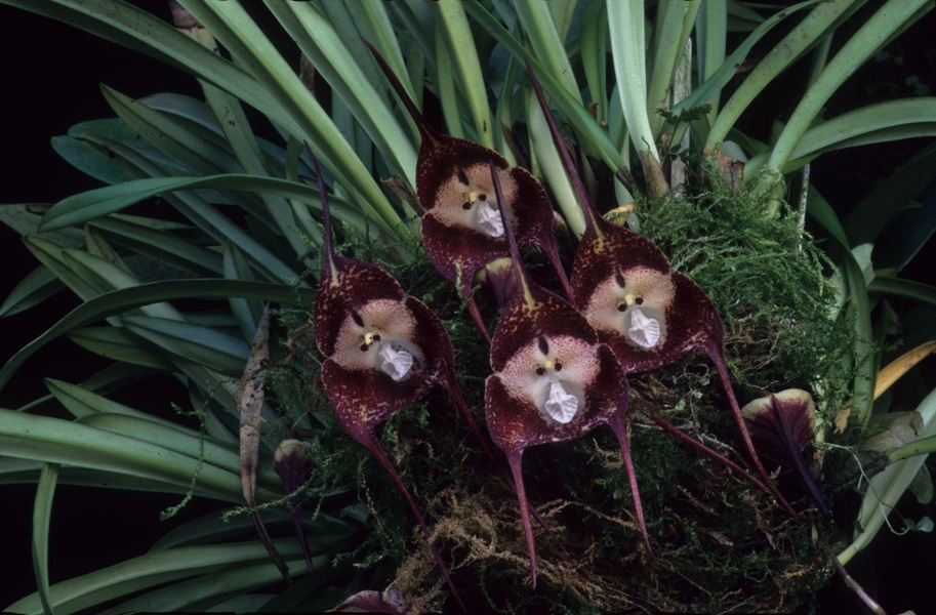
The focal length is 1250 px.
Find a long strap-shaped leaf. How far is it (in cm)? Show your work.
Location: (160, 186)
Opposite edges: (46, 213), (391, 229)
Size in pixels = √((391 - 46)² + (229 - 213)²) = 345 px
True size ≈ 11.6 cm
Depth = focal length · true size / size in pixels = 1250 · 11.6 / 345 = 42.0 cm
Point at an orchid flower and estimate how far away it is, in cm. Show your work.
Location: (644, 299)
Opposite edges: (527, 63), (791, 511)
Size in pixels = √((791 - 527)² + (511 - 63)²) = 520 px
True size ≈ 15.4 cm
Depth = focal length · true size / size in pixels = 1250 · 15.4 / 520 = 37.0 cm
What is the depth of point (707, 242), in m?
0.410
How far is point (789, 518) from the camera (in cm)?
39.9
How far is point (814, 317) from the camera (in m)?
0.407
